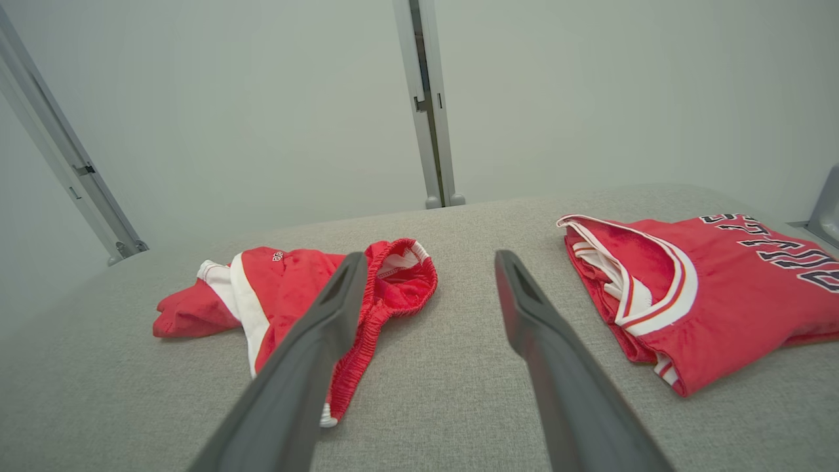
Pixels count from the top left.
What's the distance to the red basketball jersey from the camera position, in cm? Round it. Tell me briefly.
Looks like 24 cm.
